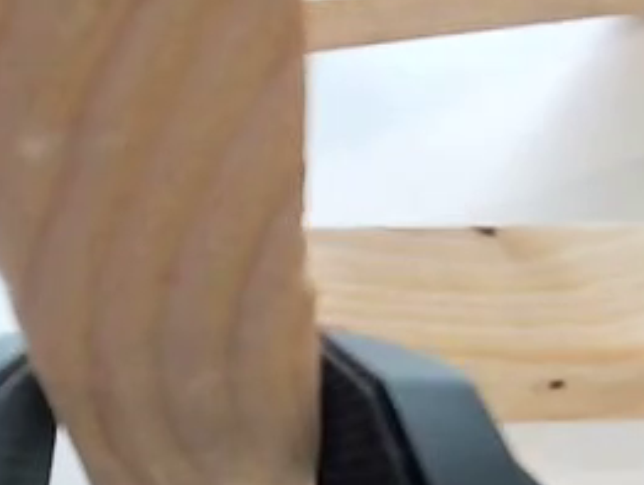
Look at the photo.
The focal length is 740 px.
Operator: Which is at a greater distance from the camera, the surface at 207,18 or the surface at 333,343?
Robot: surface at 333,343
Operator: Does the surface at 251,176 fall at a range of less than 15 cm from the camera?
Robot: Yep.
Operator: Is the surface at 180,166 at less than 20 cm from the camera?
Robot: Yep.
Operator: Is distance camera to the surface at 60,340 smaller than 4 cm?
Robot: Nope.
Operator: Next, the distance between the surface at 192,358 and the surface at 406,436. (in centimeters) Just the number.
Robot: 2.3
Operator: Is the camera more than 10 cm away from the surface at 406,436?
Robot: Nope.
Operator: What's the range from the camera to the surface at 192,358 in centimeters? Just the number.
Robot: 7.7
